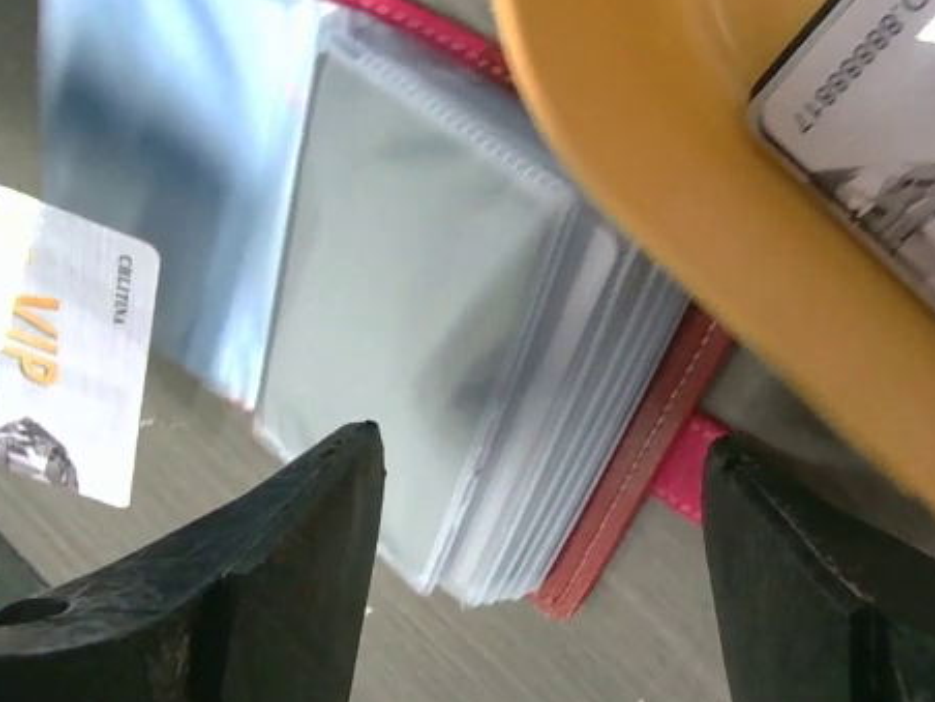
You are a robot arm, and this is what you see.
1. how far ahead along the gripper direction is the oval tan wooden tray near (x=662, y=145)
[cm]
0.8 cm
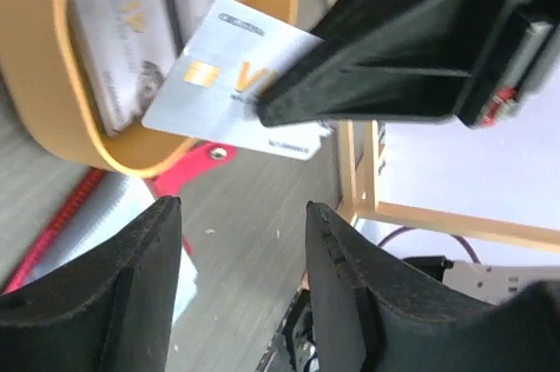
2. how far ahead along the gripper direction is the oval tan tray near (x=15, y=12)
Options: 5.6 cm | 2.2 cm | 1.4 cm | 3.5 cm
5.6 cm
